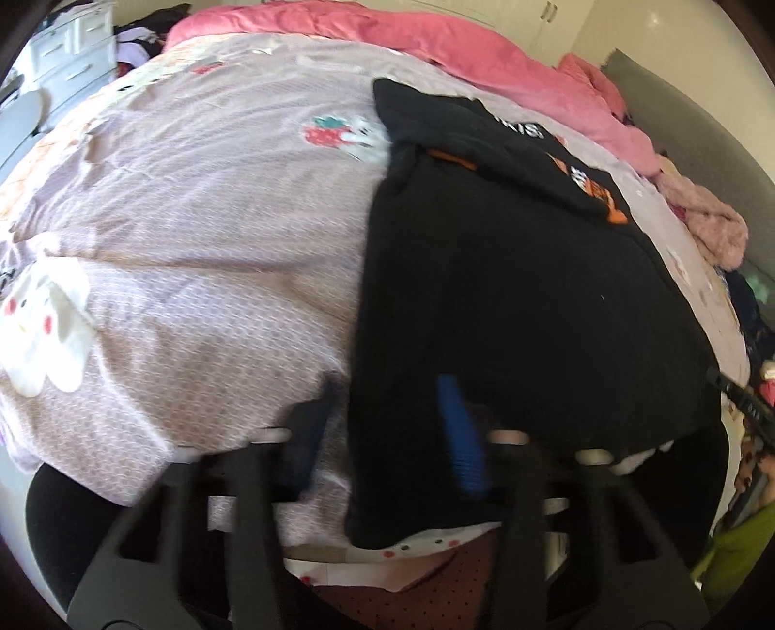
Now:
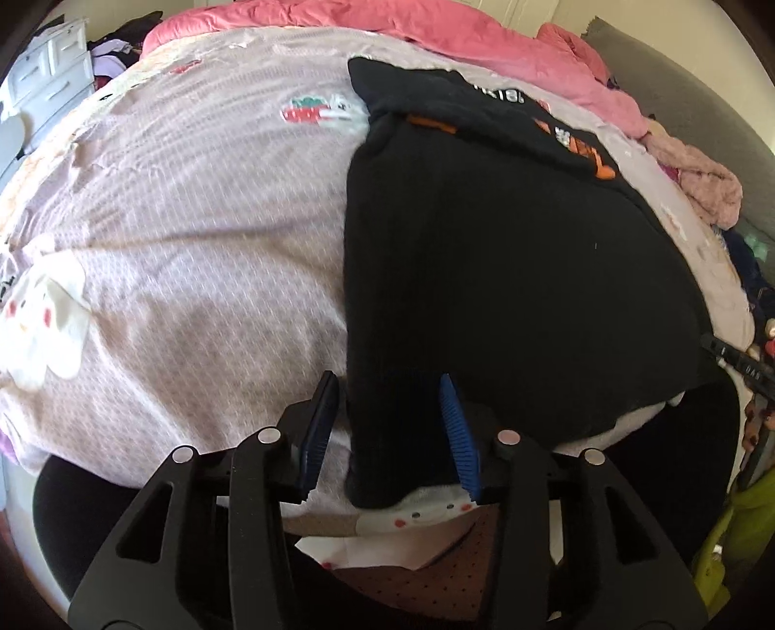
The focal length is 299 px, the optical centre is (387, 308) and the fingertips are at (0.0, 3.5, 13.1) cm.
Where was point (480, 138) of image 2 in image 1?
[499, 177]
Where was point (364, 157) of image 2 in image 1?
[387, 194]
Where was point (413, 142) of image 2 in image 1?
[434, 178]
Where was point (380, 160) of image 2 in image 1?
[403, 198]
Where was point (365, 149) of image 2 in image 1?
[388, 184]
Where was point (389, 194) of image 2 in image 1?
[409, 239]
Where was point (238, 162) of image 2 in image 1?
[255, 183]
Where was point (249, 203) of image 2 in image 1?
[265, 232]
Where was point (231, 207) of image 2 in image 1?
[246, 235]
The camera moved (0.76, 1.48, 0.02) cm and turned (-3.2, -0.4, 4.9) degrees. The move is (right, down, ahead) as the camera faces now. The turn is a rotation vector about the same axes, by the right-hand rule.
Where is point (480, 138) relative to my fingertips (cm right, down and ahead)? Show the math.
Match in image 1: (499, 177)
Lens distortion: too large to triangulate
Estimated depth ≈ 23.5 cm
Right of the camera ≈ 8.6 cm
Down from the camera ≈ -15.8 cm
From the fingertips = (right, down, depth) − fingertips = (8.6, -15.8, 23.5) − (0.0, 3.5, 13.1) = (8.6, -19.3, 10.4) cm
Is that point where the fingertips would close? no
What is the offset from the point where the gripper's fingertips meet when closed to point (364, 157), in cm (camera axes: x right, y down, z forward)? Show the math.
Match in image 1: (387, 194)
Lens distortion: too large to triangulate
Estimated depth ≈ 15.4 cm
Right of the camera ≈ -1.3 cm
Down from the camera ≈ -8.6 cm
From the fingertips = (right, down, depth) − fingertips = (-1.3, -8.6, 15.4) − (0.0, 3.5, 13.1) = (-1.3, -12.1, 2.3) cm
Is that point where the fingertips would close? no
